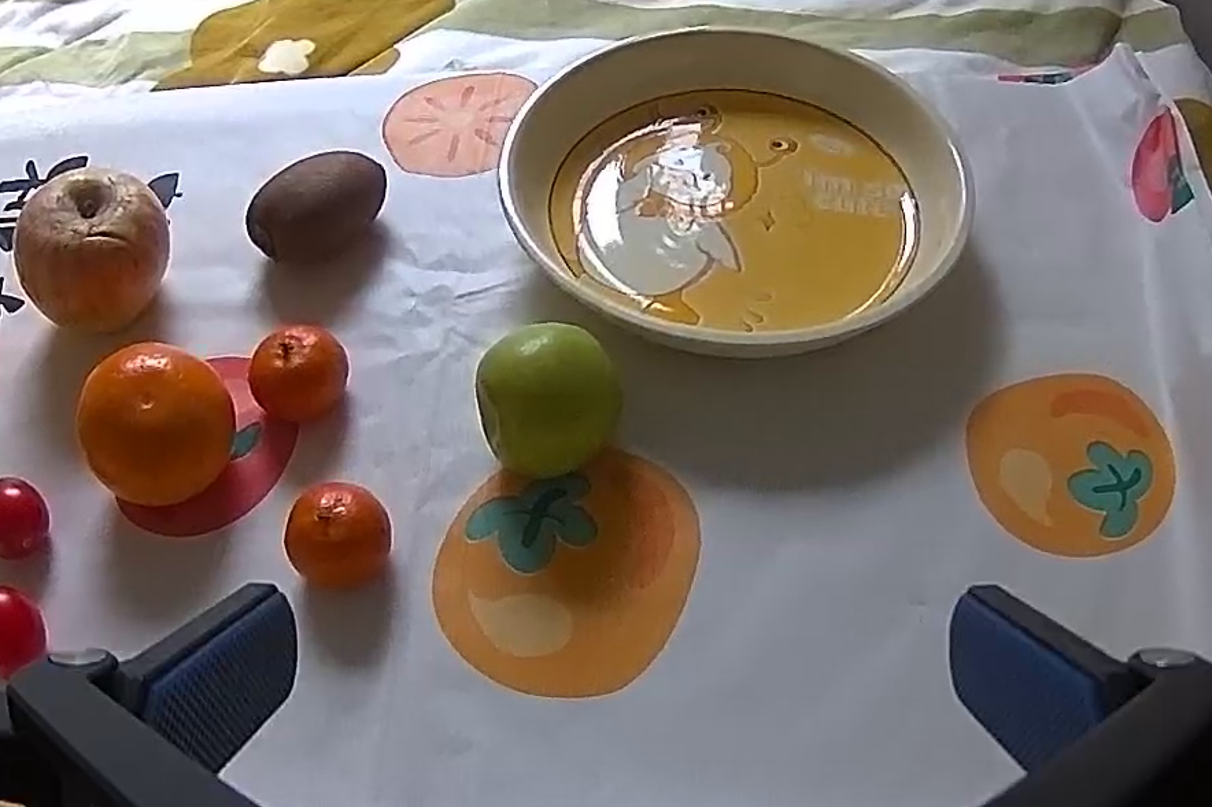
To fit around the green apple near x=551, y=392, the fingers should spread 0.050 m.
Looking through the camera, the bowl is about 0.459 m away.
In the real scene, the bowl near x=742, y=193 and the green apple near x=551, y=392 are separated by 0.160 m, point to point.
